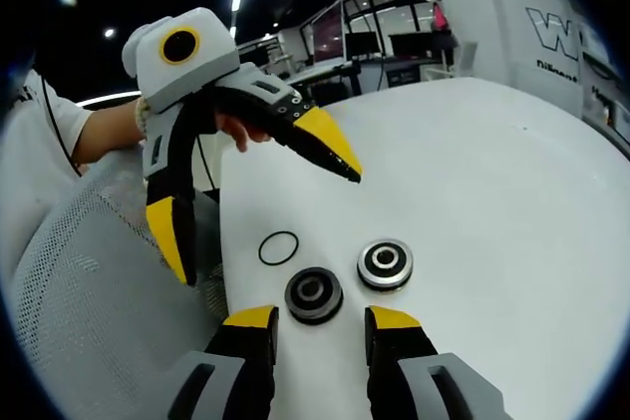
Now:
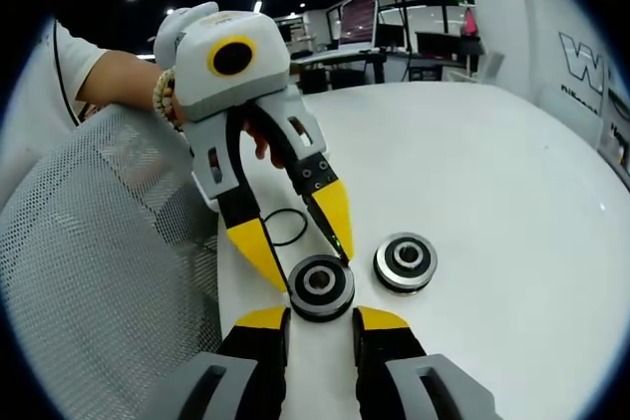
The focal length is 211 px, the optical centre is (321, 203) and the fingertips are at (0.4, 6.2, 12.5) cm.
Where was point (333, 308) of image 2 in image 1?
[324, 310]
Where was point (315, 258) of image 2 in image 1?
[306, 271]
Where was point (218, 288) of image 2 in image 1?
[229, 311]
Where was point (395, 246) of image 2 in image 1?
[373, 252]
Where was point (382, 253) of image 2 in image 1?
[362, 259]
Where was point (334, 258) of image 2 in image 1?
[322, 269]
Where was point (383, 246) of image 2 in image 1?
[363, 253]
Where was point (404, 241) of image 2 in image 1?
[380, 247]
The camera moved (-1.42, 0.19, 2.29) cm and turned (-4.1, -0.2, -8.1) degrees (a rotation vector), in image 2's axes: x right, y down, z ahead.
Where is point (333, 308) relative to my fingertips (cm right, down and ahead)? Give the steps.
Same point in image 1: (324, 310)
Lens distortion: too large to triangulate
Estimated depth: about 10.9 cm
Right of the camera: about 0.7 cm
Down from the camera: about 5.9 cm
Offset = (right, down, depth) - fingertips = (0.7, 5.9, 10.9) - (0.4, 6.2, 12.5) = (0.3, -0.3, -1.6) cm
Between the fingers? yes
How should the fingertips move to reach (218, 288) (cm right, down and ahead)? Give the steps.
Same point in image 1: (229, 311)
Lens distortion: too large to triangulate
Estimated depth: about 14.4 cm
Right of the camera: about -8.2 cm
Down from the camera: about 6.8 cm
Offset = (right, down, depth) - fingertips = (-8.2, 6.8, 14.4) - (0.4, 6.2, 12.5) = (-8.6, 0.6, 1.9) cm
Between the fingers? no
